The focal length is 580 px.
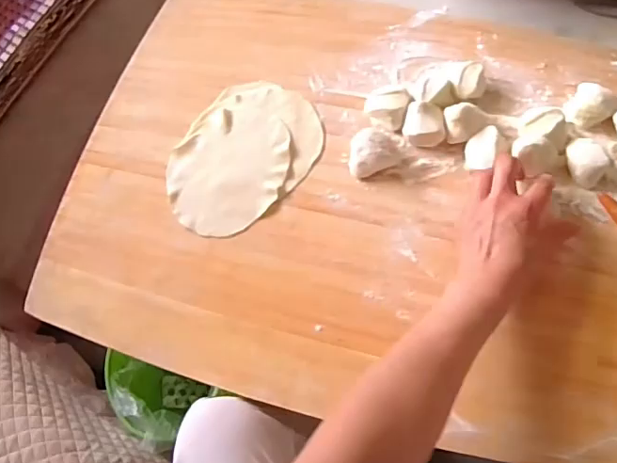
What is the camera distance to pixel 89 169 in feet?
2.36

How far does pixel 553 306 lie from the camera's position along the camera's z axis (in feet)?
1.69

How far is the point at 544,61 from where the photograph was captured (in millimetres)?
628

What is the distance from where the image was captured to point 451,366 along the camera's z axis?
1.373 feet

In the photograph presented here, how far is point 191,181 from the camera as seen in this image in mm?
666

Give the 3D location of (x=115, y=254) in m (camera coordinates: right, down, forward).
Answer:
(-0.230, 0.024, 0.656)

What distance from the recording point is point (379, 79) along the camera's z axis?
66.4 centimetres

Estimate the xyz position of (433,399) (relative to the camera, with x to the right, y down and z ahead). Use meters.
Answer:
(0.088, 0.123, 0.404)

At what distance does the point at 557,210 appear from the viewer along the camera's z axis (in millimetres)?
532

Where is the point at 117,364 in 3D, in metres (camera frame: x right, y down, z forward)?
(-0.323, 0.206, 0.896)

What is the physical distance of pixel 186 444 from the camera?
0.52 meters

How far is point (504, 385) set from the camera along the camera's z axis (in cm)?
50.8
